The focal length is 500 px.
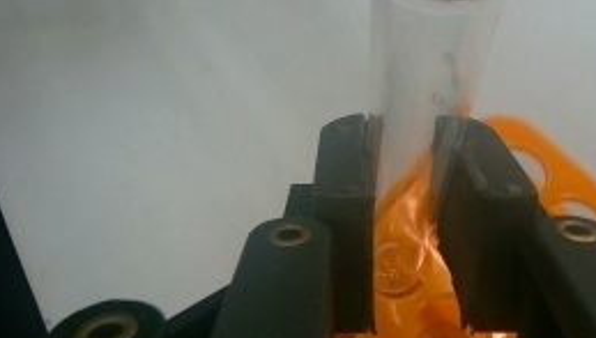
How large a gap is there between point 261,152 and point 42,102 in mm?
114

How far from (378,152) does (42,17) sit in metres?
0.262

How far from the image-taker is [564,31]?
0.722 ft

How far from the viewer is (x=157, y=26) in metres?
0.267

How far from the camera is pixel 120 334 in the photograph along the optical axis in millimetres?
63

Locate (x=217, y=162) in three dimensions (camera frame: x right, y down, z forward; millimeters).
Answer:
(-33, -3, 219)

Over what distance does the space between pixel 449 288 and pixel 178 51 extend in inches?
7.26

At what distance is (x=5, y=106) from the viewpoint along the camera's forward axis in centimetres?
25.8

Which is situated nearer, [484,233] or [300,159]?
[484,233]

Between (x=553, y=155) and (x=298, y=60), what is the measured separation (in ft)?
0.438

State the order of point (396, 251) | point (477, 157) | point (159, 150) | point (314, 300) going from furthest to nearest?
point (159, 150) → point (396, 251) → point (477, 157) → point (314, 300)

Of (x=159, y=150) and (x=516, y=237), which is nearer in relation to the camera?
(x=516, y=237)

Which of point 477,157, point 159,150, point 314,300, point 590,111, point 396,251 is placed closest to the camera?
point 314,300

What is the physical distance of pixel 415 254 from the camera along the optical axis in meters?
0.116

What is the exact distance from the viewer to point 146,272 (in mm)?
200

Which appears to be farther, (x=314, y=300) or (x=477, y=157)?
(x=477, y=157)

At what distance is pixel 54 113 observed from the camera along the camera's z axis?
0.250m

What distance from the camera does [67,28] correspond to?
0.278 meters

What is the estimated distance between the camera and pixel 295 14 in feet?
0.835

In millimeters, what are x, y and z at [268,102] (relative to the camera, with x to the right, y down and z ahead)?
(-13, -30, 230)

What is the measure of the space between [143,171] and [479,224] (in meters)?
0.177

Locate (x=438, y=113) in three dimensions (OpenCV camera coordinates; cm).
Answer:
(2.1, -0.8, 7.3)

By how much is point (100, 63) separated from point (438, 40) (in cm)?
23.1
